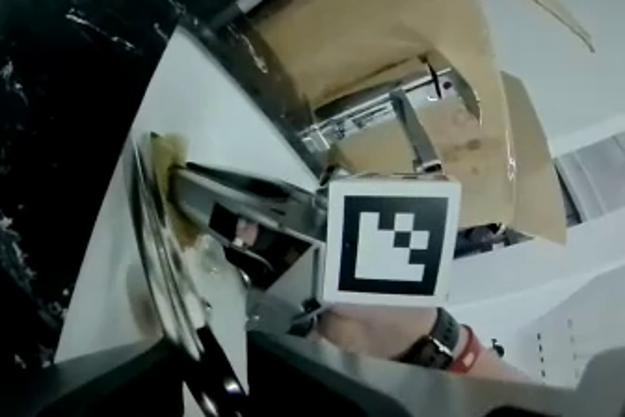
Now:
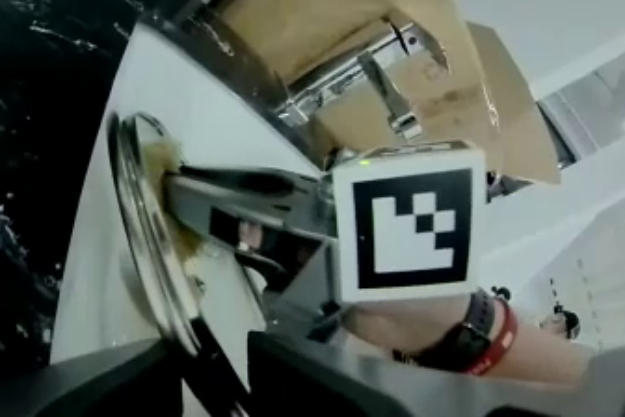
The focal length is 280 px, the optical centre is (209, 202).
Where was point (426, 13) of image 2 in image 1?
[465, 60]
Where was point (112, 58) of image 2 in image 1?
[147, 60]
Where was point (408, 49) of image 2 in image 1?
[441, 93]
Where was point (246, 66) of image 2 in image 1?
[278, 84]
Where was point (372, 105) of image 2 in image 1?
[397, 144]
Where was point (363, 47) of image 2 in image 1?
[396, 84]
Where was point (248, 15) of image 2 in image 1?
[285, 32]
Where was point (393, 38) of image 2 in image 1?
[428, 80]
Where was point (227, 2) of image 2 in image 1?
[266, 15]
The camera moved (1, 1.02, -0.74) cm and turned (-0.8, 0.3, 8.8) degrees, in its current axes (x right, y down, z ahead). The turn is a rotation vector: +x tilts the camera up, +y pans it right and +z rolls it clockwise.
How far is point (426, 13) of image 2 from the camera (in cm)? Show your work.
Match in image 1: (465, 60)
Lens distortion: too large to triangulate
Estimated depth ≈ 24.3 cm
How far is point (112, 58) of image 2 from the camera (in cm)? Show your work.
Match in image 1: (147, 60)
Lens distortion: too large to triangulate
Estimated depth ≈ 13.2 cm
